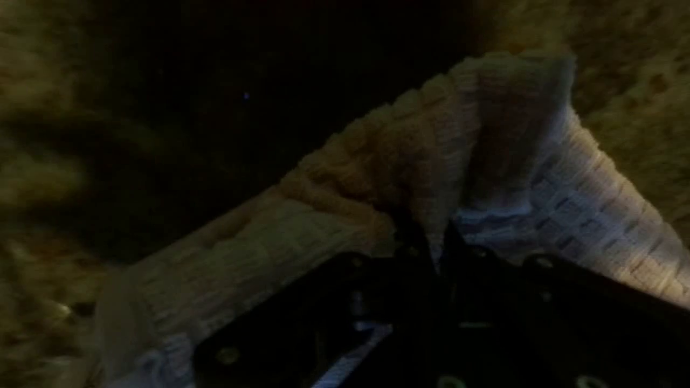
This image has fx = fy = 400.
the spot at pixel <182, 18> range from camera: 15.6 cm.
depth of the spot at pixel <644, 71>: 19.0 cm.
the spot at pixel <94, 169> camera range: 16.5 cm.
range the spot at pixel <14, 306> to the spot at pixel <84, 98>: 9.9 cm.
